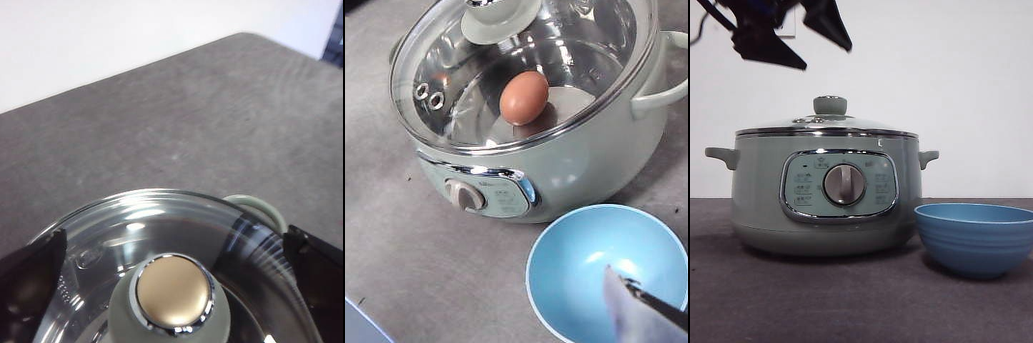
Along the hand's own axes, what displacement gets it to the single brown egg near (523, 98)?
About 6.2 centimeters right, 1.5 centimeters up and 31.1 centimeters forward.
